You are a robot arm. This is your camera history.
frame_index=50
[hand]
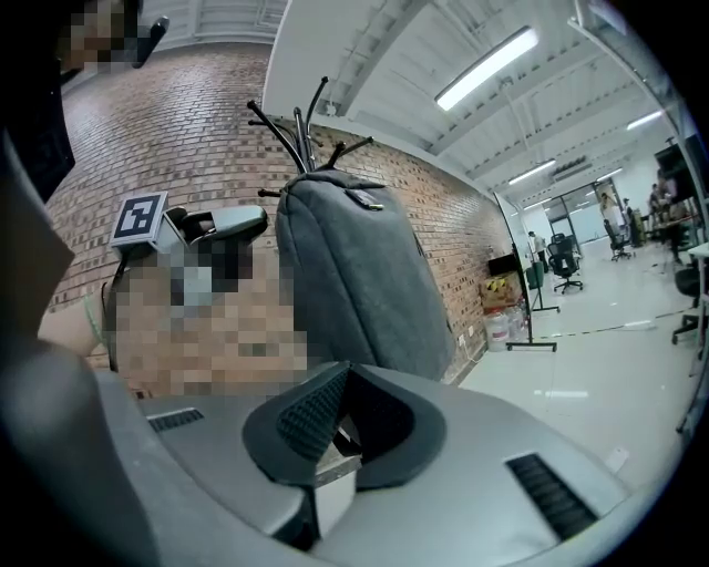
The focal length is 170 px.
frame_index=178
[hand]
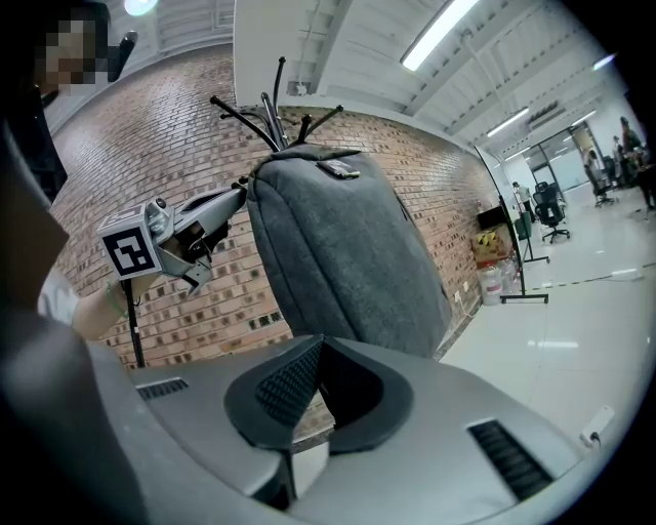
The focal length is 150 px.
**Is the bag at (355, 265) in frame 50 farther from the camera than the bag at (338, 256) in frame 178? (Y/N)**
Y

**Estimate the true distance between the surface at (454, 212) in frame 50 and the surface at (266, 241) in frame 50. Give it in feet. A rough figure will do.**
approximately 7 ft

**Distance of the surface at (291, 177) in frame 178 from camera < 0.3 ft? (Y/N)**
N

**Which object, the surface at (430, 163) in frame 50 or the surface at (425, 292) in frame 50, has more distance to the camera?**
the surface at (430, 163) in frame 50

